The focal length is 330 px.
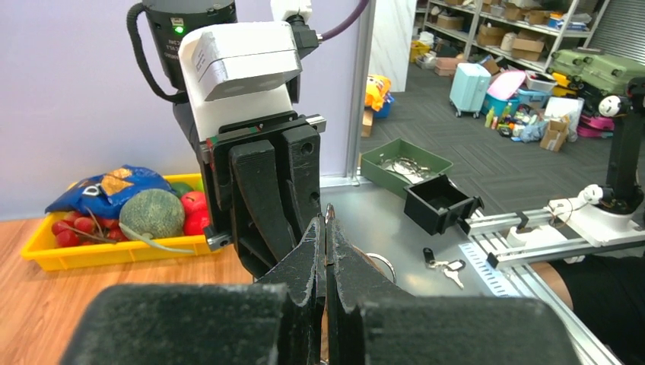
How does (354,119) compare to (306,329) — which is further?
(354,119)

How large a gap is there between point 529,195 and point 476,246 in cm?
198.3

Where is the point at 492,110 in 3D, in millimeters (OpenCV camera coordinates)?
(1732, -792, 3453)

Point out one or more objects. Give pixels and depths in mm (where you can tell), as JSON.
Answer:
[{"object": "grey metal bench", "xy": [395, 228], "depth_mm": 803}, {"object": "black box", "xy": [440, 204]}]

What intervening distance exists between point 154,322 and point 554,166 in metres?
3.382

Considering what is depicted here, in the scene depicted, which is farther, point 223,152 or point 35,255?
point 35,255

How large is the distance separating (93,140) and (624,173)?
1.203 metres

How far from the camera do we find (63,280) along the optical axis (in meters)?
0.631

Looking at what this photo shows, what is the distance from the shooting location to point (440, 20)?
5352mm

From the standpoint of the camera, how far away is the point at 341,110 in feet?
2.840

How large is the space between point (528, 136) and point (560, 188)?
34.18 inches

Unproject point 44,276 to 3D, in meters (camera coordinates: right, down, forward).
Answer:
(-0.557, 0.178, 0.638)

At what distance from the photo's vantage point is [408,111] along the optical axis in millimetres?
3628

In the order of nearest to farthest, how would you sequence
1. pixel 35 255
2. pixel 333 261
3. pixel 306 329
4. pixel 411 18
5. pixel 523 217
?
pixel 306 329 → pixel 333 261 → pixel 35 255 → pixel 523 217 → pixel 411 18

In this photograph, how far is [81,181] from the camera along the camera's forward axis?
736 millimetres

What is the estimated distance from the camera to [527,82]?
3.569m

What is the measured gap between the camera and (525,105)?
3.529 m

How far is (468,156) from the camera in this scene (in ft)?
9.337
